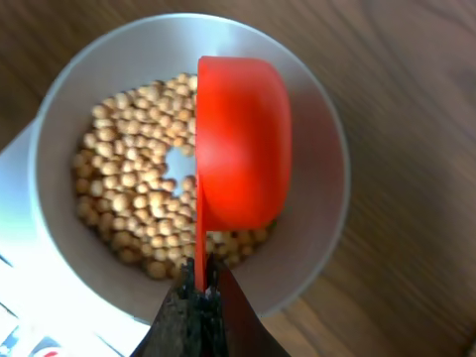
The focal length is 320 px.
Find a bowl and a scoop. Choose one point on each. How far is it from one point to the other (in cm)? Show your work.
Bowl: at (152, 50), depth ≈ 13.5 cm
Scoop: at (242, 108), depth ≈ 9.3 cm
Difference across the image ≈ 4.6 cm
Depth difference = 13.5 - 9.3 = 4.2 cm
Straight-line distance = √(difference across the image² + depth difference²) = √(4.6² + 4.2²) = 6.2 cm
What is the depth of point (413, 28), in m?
0.25
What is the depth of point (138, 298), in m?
0.12
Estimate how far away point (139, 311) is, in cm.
11.4
